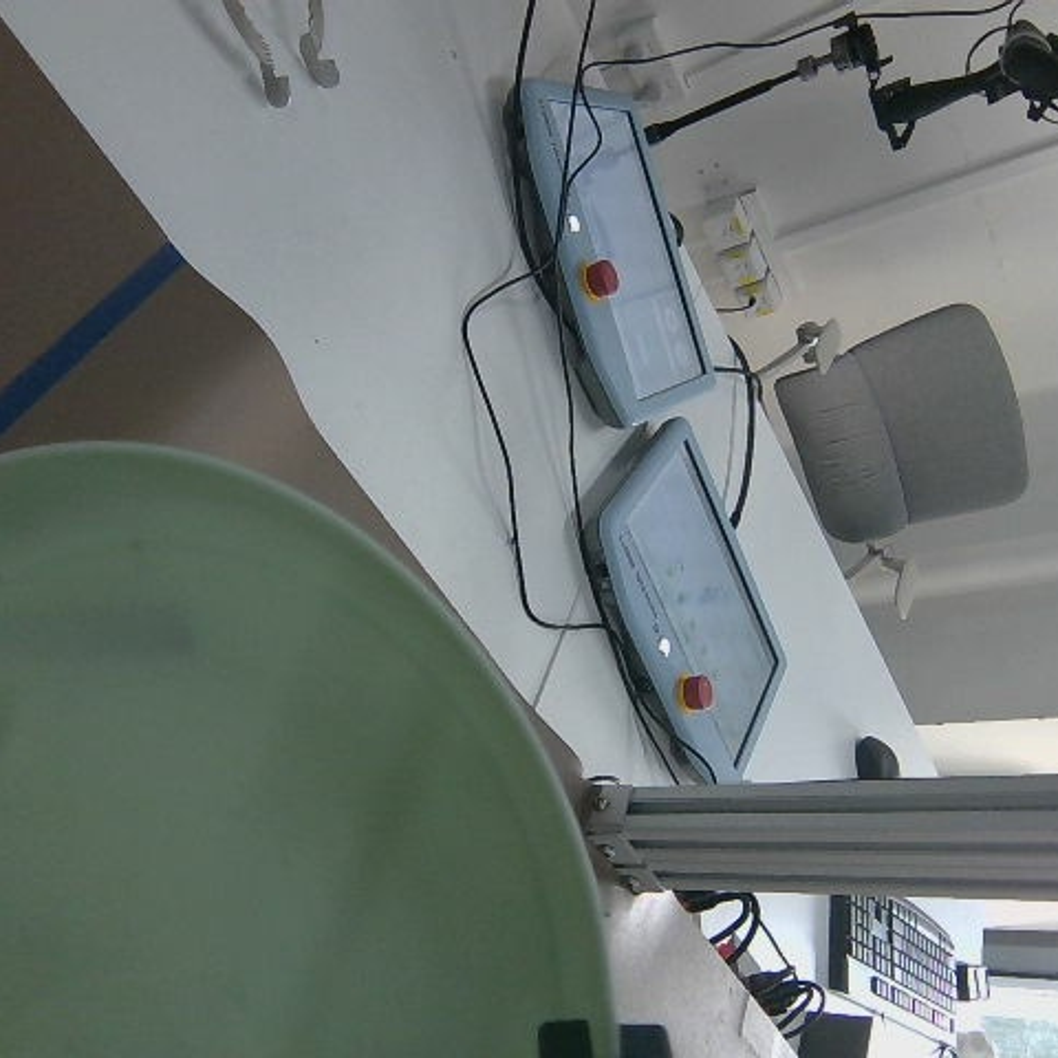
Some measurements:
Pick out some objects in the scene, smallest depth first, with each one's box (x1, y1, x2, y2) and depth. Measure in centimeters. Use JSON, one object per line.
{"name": "gray control panel", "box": [522, 79, 712, 425], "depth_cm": 91.1}
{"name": "gray control panel", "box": [586, 419, 785, 782], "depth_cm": 91.7}
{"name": "black keyboard", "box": [829, 895, 957, 1045], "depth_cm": 121.7}
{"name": "gray office chair", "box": [776, 304, 1027, 617], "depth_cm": 205.1}

